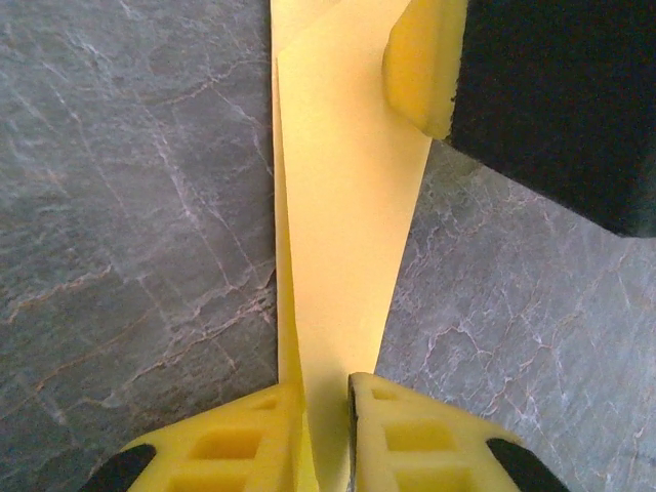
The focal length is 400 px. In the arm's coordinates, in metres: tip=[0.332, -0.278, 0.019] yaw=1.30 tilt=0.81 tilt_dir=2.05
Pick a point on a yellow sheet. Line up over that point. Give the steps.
Yellow sheet: pixel (350, 159)
Spot straight below the gripper: (318, 392)
Offset right in the image ≈ 0.011 m
Offset up in the image ≈ 0.058 m
Image right, in the arm's axes = (cos(yaw), sin(yaw)) = (cos(1.30), sin(1.30)) = (0.267, 0.964)
Image up, in the arm's axes = (-sin(yaw), cos(yaw)) = (-0.964, 0.267)
Move = offset right × image right + offset up × image up = 0.011 × (0.267, 0.964) + 0.058 × (-0.964, 0.267) = (-0.053, 0.026) m
Target = tip + move = (0.332, -0.278) + (-0.053, 0.026) = (0.279, -0.252) m
Length of the move = √((-0.053)² + 0.026²) = 0.059 m
Lined up before the move (within 0.02 m)? 0.059 ≥ 0.02, so no
